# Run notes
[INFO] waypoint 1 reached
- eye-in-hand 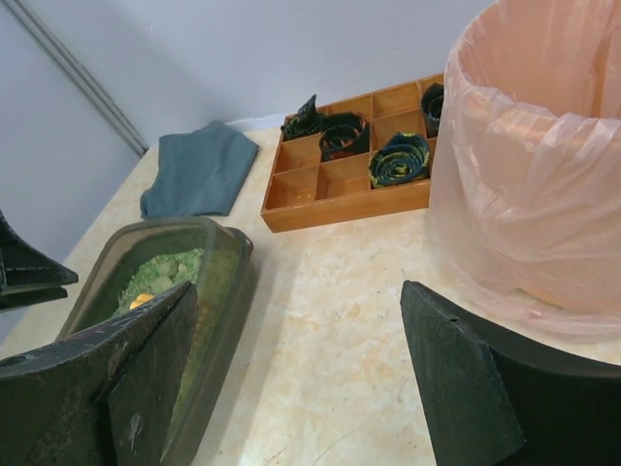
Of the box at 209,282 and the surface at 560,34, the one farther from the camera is the box at 209,282.
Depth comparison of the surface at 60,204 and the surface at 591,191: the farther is the surface at 60,204.
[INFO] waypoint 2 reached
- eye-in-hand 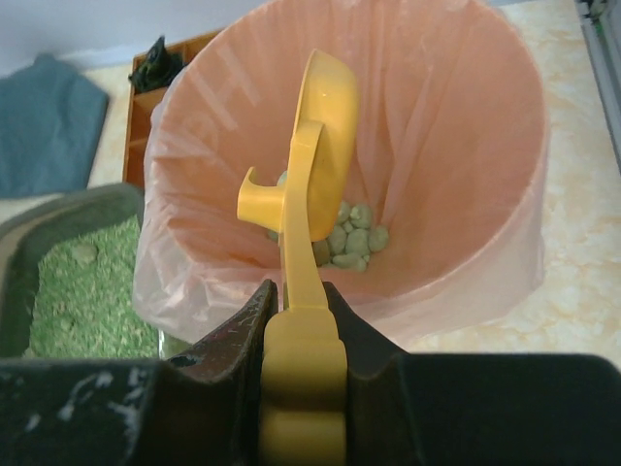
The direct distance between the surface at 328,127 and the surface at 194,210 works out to four inches.
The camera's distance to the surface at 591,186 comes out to sixteen inches.
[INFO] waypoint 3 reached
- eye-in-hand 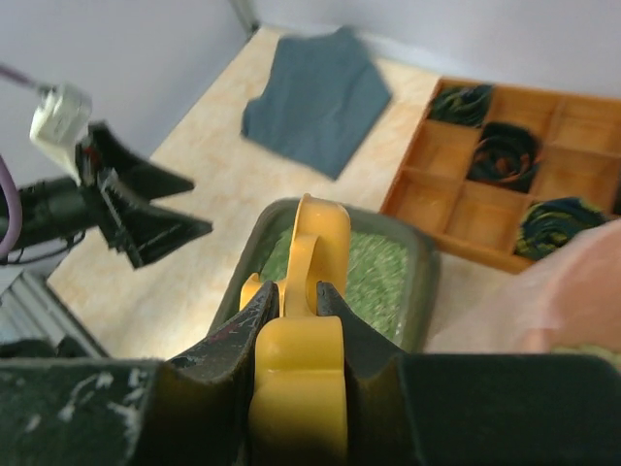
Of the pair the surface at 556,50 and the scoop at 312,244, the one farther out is the surface at 556,50.
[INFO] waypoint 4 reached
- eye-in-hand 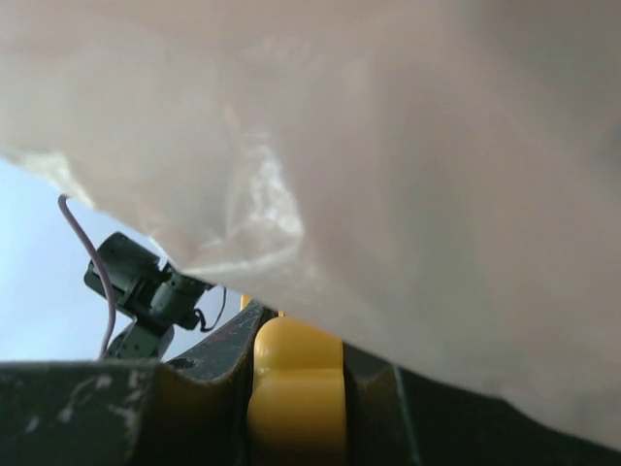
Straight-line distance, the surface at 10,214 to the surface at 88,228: seven inches.
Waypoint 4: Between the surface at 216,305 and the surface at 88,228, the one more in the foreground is the surface at 216,305.
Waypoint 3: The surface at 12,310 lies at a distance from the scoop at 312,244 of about thirty-two inches.
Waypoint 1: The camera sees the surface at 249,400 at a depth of eighteen inches.
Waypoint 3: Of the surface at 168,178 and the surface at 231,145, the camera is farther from the surface at 231,145.
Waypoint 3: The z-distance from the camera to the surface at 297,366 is three inches.
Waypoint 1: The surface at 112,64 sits thirty-four inches from the camera.
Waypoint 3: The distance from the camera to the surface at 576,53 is twenty inches.
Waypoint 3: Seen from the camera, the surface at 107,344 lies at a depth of twenty-five inches.
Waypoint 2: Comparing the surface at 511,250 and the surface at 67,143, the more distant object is the surface at 67,143.
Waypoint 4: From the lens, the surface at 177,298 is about seventeen inches away.
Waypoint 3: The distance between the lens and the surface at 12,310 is twenty-eight inches.
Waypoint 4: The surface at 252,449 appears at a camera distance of three inches.
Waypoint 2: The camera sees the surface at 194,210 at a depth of ten inches.
